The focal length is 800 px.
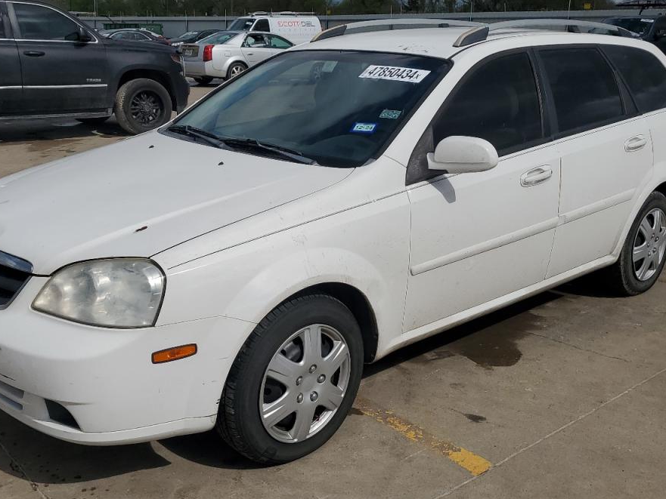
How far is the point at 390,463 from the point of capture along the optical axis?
3228mm

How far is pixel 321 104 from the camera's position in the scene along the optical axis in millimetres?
3891

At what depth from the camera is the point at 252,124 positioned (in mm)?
4008

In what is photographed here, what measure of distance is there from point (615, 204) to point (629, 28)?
52.2ft

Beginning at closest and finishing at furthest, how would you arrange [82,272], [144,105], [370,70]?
1. [82,272]
2. [370,70]
3. [144,105]

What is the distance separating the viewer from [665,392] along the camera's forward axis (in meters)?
3.88

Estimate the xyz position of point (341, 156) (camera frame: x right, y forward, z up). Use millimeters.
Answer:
(36, 3467, 405)

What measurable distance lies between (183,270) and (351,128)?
1238 millimetres

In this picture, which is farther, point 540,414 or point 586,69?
point 586,69

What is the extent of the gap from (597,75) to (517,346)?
1626 millimetres

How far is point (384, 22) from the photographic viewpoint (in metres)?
4.96

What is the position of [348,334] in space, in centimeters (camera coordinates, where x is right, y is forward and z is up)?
(6, 323, -34)

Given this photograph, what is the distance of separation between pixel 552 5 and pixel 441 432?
57.7 metres

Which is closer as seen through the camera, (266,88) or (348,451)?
(348,451)

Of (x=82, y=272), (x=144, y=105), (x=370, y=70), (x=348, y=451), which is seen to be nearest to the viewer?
(x=82, y=272)

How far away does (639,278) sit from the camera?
5.06 metres

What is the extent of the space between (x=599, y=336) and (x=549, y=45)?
164 centimetres

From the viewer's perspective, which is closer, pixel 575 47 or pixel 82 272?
pixel 82 272

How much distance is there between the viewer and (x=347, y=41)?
14.4 ft

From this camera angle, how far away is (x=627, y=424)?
3.57 meters

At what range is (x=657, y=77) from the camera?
200 inches

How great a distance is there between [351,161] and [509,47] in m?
1.27

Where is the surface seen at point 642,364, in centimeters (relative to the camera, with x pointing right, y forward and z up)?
(160, 418, -59)
